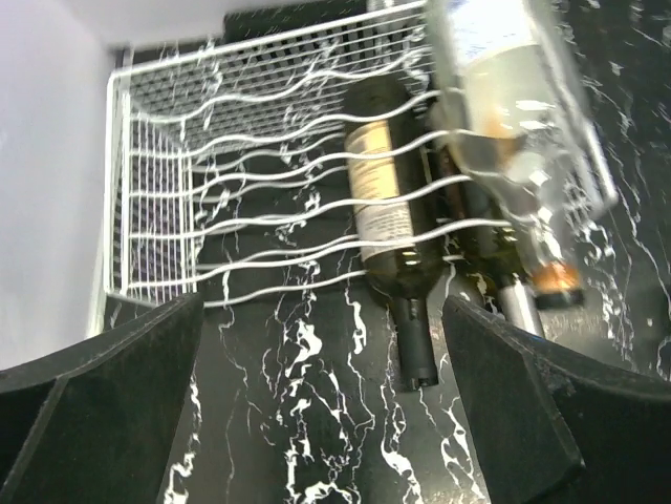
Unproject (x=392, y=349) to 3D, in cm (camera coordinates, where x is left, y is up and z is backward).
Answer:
(-6.4, -9.2, -40.6)

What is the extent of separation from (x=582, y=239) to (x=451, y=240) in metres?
0.128

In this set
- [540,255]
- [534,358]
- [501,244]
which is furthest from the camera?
[501,244]

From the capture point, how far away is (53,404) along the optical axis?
0.223 ft

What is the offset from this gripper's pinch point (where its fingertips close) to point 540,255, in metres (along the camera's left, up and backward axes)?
(-0.136, 0.018, -0.109)

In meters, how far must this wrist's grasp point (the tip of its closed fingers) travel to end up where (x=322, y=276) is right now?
0.289

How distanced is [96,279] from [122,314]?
6.6 cm

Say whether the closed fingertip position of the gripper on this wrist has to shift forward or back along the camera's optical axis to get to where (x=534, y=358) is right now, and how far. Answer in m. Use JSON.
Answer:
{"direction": "back", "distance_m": 0.061}

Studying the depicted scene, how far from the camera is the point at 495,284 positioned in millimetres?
367

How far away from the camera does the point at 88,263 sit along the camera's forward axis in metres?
0.512

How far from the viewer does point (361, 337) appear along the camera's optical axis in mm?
415

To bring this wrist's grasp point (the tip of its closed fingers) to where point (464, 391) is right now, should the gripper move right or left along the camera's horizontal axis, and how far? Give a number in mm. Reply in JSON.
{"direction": "right", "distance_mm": 45}

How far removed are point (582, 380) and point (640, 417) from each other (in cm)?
1.7

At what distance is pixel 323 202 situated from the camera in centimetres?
46.2

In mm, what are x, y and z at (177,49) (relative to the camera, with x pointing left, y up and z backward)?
(208, 284, -564)

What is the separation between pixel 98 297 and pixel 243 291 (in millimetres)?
181

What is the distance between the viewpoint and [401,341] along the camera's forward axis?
36.4 cm

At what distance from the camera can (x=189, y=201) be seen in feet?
1.604

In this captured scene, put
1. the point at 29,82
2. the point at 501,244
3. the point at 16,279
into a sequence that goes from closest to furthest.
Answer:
the point at 501,244, the point at 16,279, the point at 29,82

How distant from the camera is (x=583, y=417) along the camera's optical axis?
7.0 centimetres

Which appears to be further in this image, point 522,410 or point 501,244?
point 501,244

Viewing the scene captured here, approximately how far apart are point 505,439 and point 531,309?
279 millimetres

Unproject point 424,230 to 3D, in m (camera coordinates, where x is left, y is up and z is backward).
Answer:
(-0.084, 0.022, -0.358)

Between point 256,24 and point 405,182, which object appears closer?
point 405,182

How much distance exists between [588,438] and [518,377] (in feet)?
0.083

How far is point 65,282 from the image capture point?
0.482 meters
